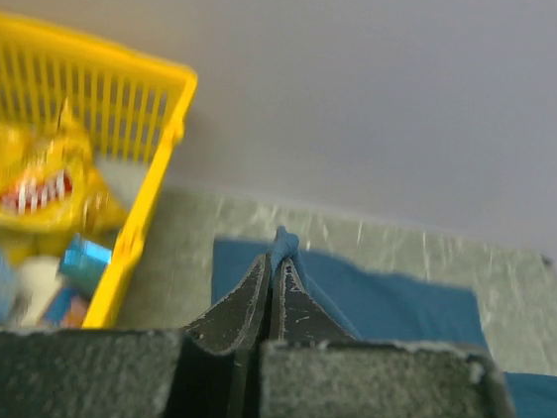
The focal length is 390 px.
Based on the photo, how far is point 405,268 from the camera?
2.377 ft

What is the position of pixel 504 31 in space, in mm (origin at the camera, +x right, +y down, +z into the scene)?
(318, -250, 535)

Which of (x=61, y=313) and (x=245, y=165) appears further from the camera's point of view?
(x=245, y=165)

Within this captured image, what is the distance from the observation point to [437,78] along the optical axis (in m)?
0.584

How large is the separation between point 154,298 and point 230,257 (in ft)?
0.453

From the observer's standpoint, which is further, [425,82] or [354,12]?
[425,82]

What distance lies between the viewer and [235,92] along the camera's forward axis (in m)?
0.593

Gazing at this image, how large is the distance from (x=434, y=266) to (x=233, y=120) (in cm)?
47.6

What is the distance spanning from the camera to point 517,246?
877 millimetres

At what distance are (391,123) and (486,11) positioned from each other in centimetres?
19.8

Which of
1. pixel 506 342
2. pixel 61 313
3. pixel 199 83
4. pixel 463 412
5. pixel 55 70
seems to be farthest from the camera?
pixel 506 342

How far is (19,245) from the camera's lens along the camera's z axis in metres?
0.431

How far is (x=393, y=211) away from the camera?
78.8cm

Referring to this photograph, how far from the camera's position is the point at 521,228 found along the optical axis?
0.832 meters

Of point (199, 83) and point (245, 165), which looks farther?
point (245, 165)

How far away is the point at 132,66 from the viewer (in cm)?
49.7

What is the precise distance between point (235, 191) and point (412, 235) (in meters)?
0.381

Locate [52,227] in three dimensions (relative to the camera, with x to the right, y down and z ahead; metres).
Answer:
(-0.246, 0.020, 0.427)

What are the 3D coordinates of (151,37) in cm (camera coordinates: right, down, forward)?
(-17.1, -23.1, 53.0)

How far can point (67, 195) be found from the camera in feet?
1.483

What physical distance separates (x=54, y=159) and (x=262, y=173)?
13.18 inches

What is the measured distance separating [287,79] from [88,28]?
27.4cm

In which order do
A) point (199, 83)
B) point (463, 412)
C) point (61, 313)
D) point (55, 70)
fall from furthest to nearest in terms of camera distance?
point (199, 83), point (55, 70), point (61, 313), point (463, 412)
